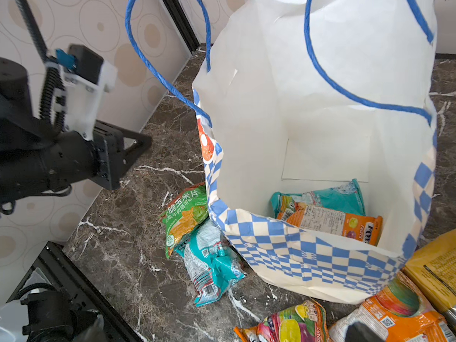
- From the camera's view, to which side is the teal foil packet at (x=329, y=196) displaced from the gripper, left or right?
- Right.
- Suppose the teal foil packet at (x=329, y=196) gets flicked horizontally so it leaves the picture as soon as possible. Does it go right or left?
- Right.
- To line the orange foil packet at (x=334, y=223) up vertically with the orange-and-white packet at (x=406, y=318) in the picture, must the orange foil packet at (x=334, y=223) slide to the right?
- Yes.
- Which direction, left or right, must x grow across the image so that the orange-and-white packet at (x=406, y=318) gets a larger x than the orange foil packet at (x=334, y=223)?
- Right.
